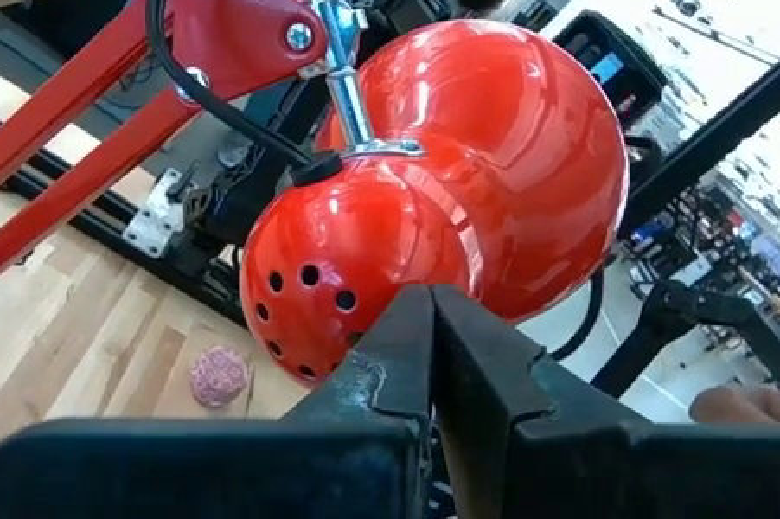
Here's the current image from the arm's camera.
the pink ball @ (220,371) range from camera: 0.611 metres
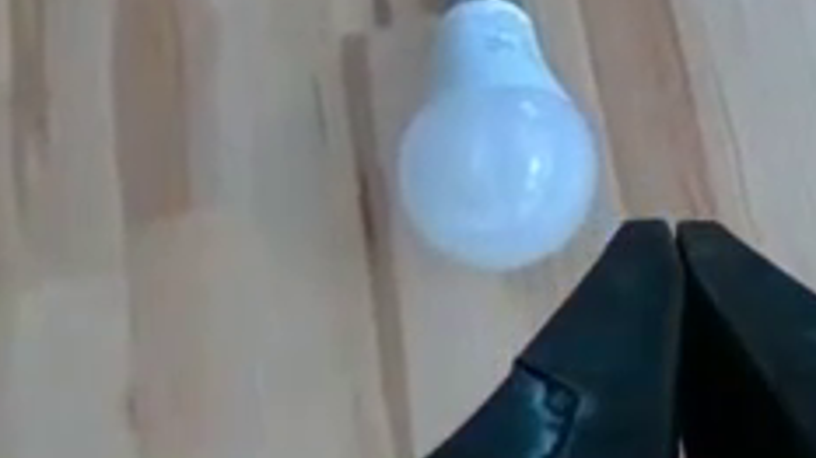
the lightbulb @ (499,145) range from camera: 0.317 metres
